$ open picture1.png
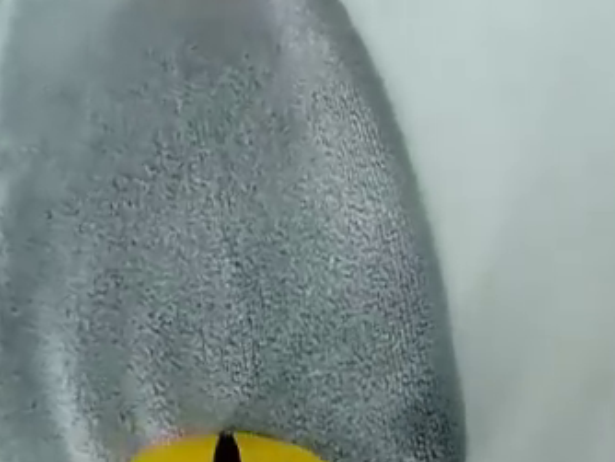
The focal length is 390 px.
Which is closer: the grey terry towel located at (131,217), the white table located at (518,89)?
The grey terry towel
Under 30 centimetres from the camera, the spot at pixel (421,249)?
Yep
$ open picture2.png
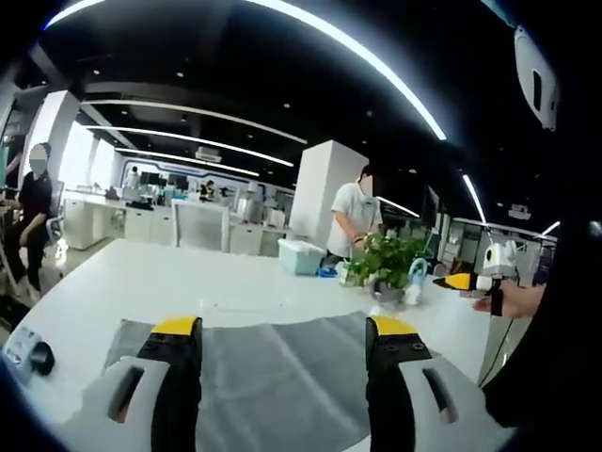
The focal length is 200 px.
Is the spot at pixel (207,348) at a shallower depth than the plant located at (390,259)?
Yep
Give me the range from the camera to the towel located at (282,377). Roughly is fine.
27 centimetres
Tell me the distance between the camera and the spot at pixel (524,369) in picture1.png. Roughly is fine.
12 centimetres
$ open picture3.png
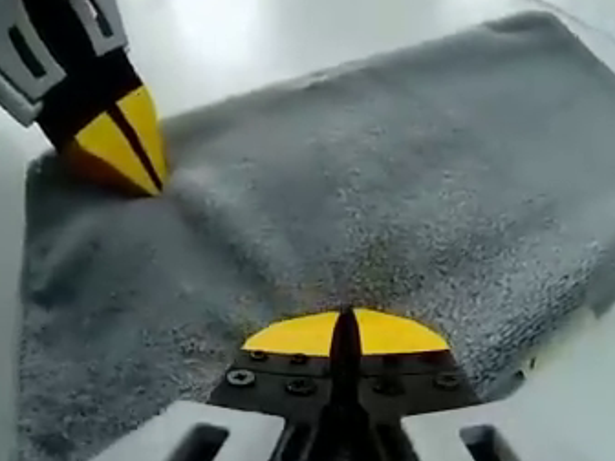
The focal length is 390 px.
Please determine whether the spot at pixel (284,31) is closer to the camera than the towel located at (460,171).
Nope
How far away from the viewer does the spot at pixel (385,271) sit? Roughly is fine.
14 centimetres
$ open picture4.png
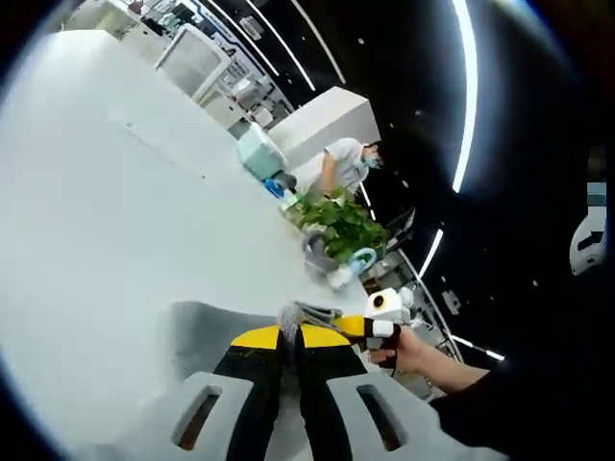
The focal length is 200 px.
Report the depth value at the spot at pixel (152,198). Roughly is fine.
22 centimetres
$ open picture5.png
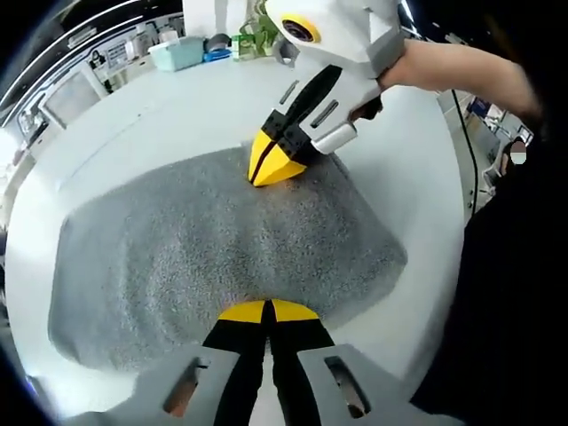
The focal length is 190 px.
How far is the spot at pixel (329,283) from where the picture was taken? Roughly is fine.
13 centimetres
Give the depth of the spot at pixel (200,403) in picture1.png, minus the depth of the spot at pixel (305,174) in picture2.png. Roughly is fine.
-399 centimetres
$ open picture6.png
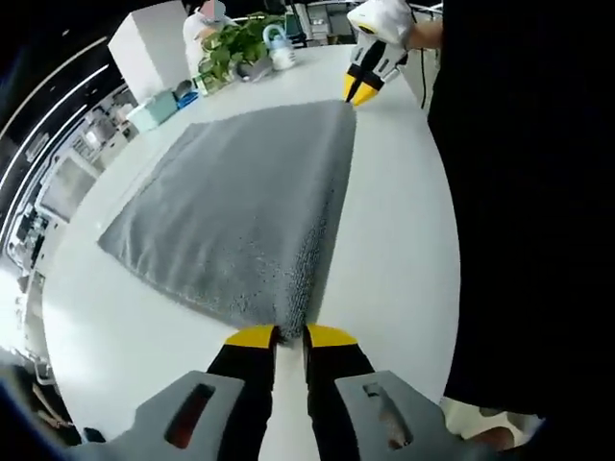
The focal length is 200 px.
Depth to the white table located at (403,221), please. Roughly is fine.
15 centimetres
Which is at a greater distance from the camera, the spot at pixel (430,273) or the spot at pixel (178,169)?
The spot at pixel (178,169)
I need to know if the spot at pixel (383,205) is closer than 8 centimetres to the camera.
Nope
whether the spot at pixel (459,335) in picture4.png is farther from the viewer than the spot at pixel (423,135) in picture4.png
Yep
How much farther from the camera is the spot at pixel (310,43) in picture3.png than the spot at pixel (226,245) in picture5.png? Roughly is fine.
12 centimetres
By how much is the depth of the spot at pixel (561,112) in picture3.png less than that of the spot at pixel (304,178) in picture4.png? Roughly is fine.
130 centimetres
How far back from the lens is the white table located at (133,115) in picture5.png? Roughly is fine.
28 centimetres
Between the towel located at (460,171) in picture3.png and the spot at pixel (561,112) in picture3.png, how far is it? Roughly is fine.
8 centimetres
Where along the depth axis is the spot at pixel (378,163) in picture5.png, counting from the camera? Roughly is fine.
21 centimetres
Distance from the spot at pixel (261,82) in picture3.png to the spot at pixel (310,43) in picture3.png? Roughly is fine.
6 centimetres
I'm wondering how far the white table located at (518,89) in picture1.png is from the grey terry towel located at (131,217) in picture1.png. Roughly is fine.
18 centimetres
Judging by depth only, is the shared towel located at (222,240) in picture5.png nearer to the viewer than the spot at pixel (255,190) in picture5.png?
Yep
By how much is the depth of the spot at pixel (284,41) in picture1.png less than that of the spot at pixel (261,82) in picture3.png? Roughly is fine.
8 centimetres
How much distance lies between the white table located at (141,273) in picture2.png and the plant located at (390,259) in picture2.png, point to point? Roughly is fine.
96 centimetres
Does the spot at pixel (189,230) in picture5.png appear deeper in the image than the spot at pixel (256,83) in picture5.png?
Nope
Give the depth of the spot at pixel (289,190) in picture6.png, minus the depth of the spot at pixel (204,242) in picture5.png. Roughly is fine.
5 centimetres
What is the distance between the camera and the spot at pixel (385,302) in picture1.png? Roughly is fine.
13 centimetres
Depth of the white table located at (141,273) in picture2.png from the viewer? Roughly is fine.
51 centimetres
